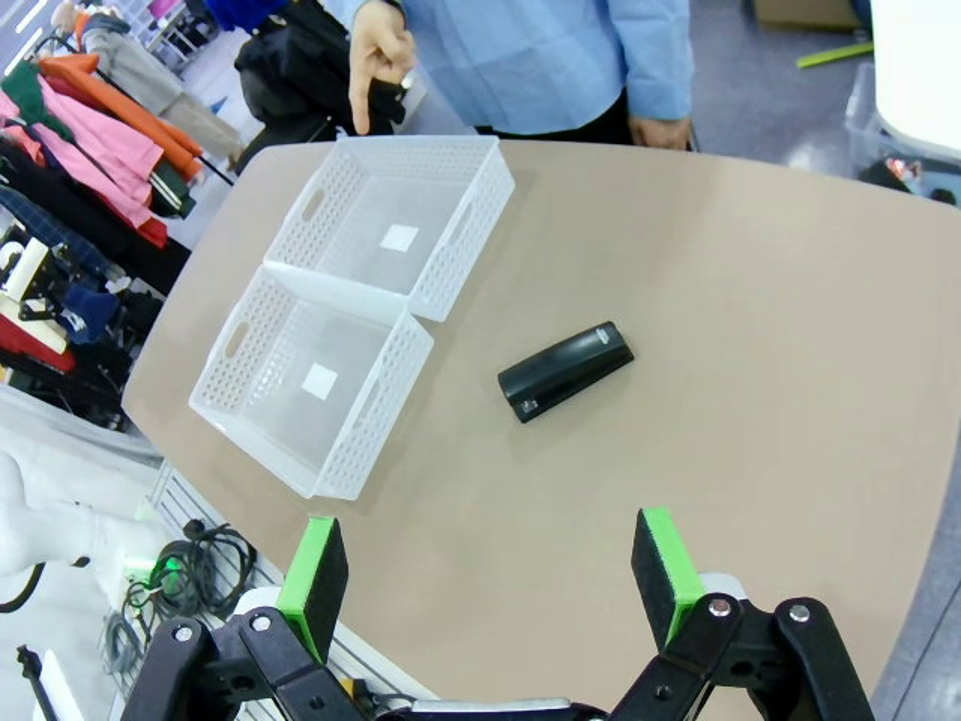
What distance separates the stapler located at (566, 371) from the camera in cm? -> 45.7
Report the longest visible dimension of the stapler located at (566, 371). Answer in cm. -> 11.0
